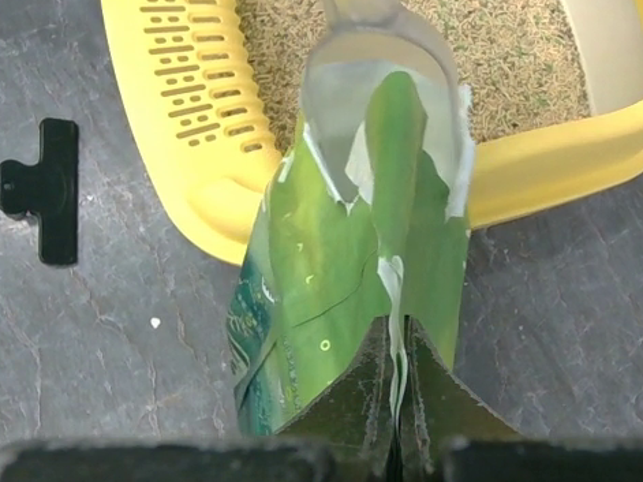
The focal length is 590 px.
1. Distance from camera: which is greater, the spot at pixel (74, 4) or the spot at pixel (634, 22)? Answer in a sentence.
The spot at pixel (74, 4), it's more distant.
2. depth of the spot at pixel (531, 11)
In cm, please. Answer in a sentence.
Its depth is about 47.4cm.
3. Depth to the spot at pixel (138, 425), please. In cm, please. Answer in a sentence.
The depth is 41.1cm.
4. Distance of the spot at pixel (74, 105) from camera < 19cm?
no
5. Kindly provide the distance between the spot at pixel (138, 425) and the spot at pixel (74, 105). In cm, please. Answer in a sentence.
The distance is about 22.8cm.
